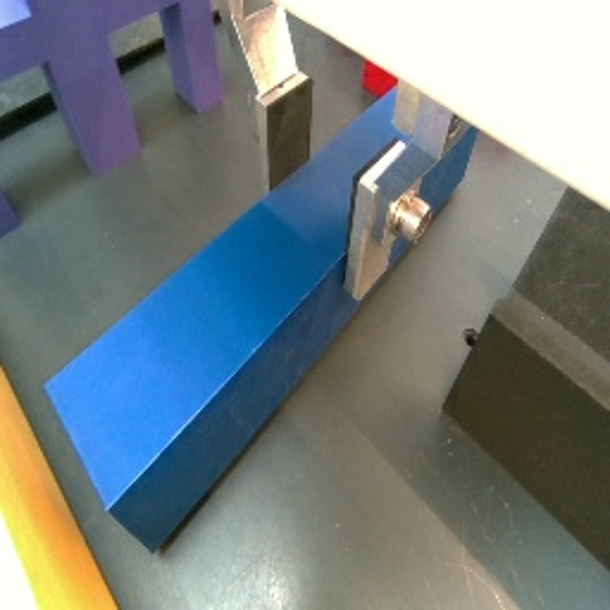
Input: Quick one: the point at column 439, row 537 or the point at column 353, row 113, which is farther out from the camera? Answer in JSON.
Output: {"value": "point at column 353, row 113"}
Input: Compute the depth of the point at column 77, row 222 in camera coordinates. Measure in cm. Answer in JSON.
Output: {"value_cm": 19.9}
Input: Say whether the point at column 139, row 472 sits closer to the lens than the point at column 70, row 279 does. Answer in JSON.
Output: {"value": true}
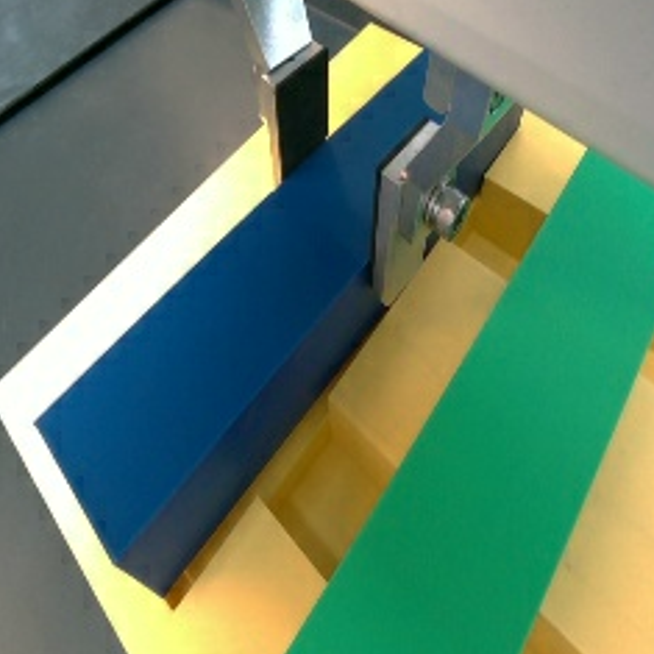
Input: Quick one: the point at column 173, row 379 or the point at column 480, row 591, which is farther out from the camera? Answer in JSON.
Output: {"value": "point at column 173, row 379"}
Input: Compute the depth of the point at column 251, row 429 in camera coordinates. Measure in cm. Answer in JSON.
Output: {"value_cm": 13.3}
